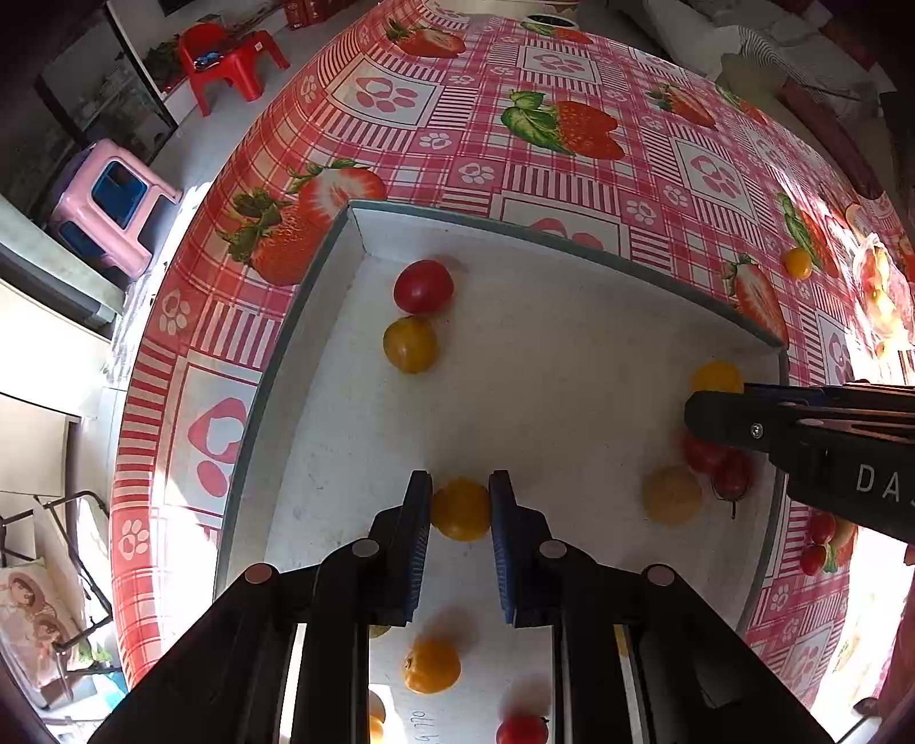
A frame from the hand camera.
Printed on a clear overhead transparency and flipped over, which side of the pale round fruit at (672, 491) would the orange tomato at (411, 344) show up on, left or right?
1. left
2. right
2
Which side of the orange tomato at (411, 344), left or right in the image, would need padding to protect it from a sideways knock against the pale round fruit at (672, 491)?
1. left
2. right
2
